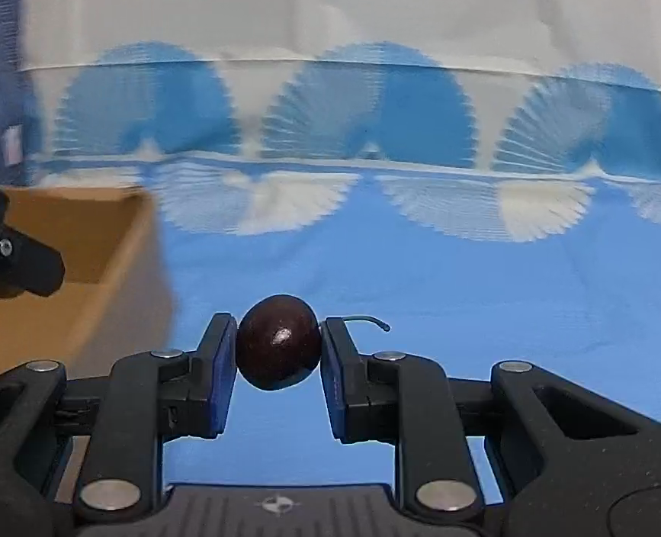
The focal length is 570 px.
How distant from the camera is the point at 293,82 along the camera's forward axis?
0.673 meters

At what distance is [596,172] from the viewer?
69.3cm

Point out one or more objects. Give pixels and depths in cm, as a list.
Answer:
- thin stem (369, 319): 51.3 cm

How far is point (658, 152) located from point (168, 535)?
0.788m

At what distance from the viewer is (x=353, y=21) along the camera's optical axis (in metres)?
0.643

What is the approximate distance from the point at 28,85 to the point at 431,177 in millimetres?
569

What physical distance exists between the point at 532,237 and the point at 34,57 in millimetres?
689

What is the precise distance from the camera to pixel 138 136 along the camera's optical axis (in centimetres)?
72.0

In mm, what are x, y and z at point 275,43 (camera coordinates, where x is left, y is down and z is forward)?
(65, -274, 659)

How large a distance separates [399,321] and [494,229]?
0.593 ft

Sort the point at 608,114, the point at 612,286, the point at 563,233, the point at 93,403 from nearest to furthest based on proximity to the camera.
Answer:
1. the point at 93,403
2. the point at 612,286
3. the point at 563,233
4. the point at 608,114

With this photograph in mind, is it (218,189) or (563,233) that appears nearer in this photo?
(563,233)

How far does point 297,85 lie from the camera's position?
674 mm

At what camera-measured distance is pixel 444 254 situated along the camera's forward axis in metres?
0.586

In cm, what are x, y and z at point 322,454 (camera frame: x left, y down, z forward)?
(0.4, 13.5, 39.9)

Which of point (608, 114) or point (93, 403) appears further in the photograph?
point (608, 114)

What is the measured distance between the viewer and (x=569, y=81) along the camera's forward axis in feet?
2.126

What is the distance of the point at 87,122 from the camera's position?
0.710m
